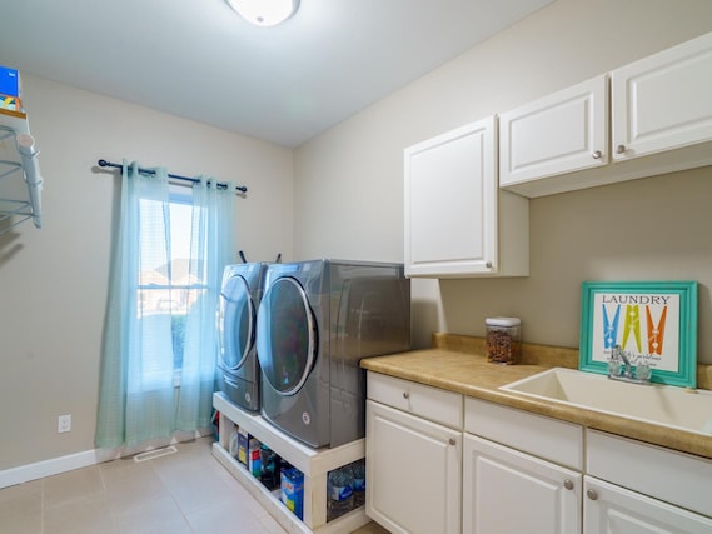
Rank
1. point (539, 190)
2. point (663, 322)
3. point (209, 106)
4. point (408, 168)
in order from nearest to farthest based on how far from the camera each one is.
point (663, 322) → point (539, 190) → point (408, 168) → point (209, 106)

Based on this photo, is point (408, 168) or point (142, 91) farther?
point (142, 91)

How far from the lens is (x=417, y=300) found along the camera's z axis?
2.36m

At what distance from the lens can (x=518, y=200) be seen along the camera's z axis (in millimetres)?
1730

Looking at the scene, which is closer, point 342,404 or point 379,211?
point 342,404

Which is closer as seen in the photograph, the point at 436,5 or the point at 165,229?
the point at 436,5

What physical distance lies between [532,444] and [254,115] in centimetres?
292

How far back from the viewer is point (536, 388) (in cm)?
144

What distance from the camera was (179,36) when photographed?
2.04m

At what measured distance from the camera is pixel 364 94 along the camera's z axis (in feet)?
8.59

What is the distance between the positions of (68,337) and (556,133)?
3.12 m

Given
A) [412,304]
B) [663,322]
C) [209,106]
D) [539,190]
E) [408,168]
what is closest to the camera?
[663,322]

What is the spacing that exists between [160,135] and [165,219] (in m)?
0.69

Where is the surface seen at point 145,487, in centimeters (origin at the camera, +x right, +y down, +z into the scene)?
(-128, 135, 229)

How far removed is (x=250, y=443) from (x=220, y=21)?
2434mm

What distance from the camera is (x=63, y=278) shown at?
2528 mm

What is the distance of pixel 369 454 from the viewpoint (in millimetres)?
1780

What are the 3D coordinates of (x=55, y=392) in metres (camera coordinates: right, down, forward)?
(-1.97, 0.83, 2.49)

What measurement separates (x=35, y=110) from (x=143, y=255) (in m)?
1.11

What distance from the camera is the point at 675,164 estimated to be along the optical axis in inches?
50.5

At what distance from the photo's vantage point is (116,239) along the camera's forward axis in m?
2.70

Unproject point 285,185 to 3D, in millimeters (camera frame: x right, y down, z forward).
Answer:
(-687, -807, 3640)

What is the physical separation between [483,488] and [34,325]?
2.81 metres
